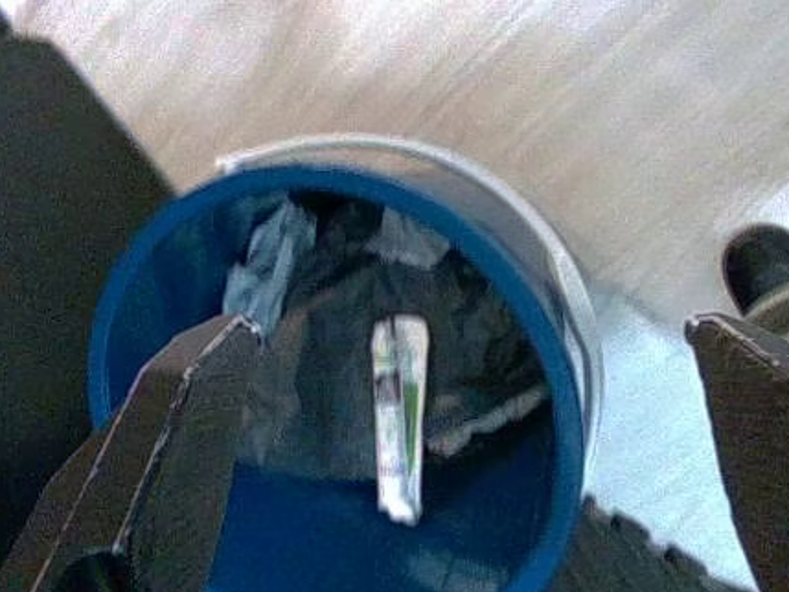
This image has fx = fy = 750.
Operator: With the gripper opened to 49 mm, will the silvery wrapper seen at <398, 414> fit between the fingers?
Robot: Yes
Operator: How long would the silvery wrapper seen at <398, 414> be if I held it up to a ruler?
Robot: 148 mm
